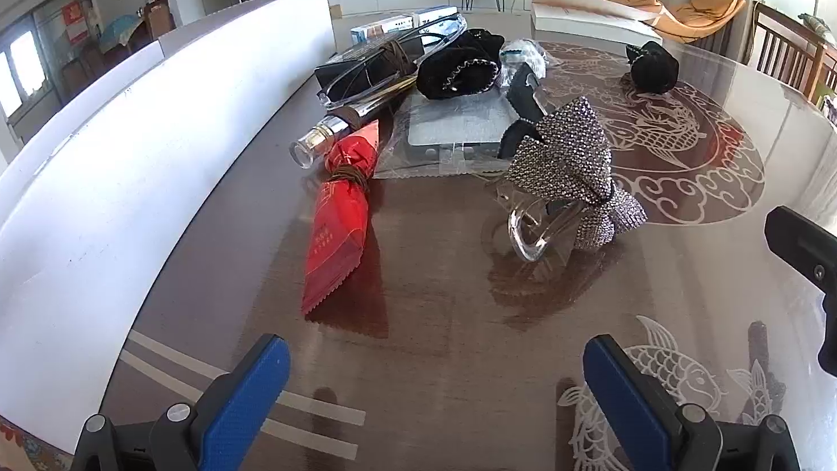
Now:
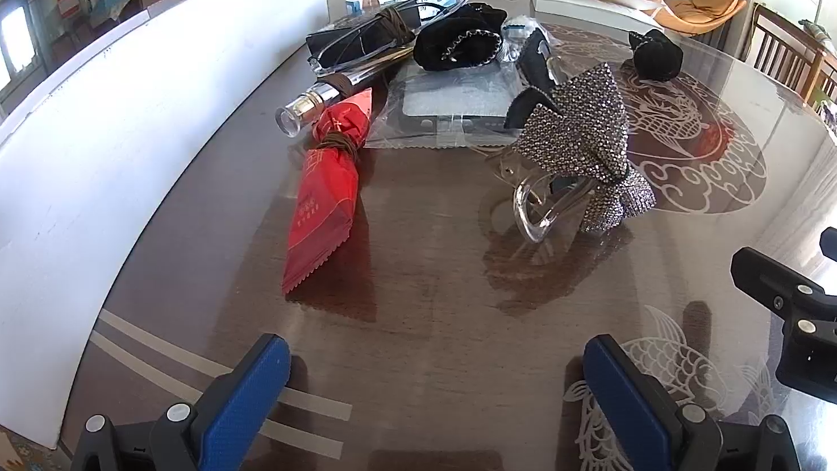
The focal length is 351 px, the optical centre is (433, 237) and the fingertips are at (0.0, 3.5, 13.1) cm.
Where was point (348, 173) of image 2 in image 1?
[359, 204]
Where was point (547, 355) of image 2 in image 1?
[542, 366]
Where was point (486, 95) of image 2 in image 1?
[486, 123]
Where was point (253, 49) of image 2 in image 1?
[264, 83]
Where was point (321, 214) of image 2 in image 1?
[335, 243]
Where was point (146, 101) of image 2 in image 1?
[166, 137]
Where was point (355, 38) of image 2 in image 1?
[361, 71]
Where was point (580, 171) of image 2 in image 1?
[567, 195]
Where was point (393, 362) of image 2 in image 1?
[402, 374]
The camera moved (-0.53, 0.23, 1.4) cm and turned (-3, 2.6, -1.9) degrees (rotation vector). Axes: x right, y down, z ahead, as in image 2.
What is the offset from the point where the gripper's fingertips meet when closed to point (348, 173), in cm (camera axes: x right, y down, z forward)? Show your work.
Same point in image 1: (359, 204)
Lens distortion: small
Corrected for the turn = (359, 204) rotated by (3, -2.6, 1.9) degrees = (343, 182)
Shift in y = 182 - 173 = 9 px, too small to triangulate
Depth ≈ 14.4 cm
Right of the camera = (x - centre x) * depth / focal length = (348 - 433) * 14.4 / 351 = -3.5 cm
Down from the camera = (y - centre y) * depth / focal length = (173 - 237) * 14.4 / 351 = -2.6 cm
Offset = (right, down, depth) - fingertips = (-3.5, -2.6, 14.4) - (0.0, 3.5, 13.1) = (-3.5, -6.1, 1.3) cm
Between the fingers? no
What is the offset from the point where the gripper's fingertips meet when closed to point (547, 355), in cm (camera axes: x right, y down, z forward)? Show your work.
Same point in image 1: (542, 366)
Lens distortion: small
Corrected for the turn = (542, 366) rotated by (3, -2.6, 1.9) degrees = (519, 347)
Shift in x = 519 - 547 = -28 px
Pixels from centre = 519 - 433 = 86 px
Depth = (focal length * move right - pixels from centre * move ahead) / shift = (351 * (-0.53) - 86 * 1.4) / (-28) = (-186.03 - 120.4) / (-28) = -306.43 / (-28) = 10.9 cm
Right of the camera ≈ 3.8 cm
Down from the camera ≈ 4.0 cm
Offset = (right, down, depth) - fingertips = (3.8, 4.0, 10.9) - (0.0, 3.5, 13.1) = (3.8, 0.5, -2.2) cm
Between the fingers? maybe
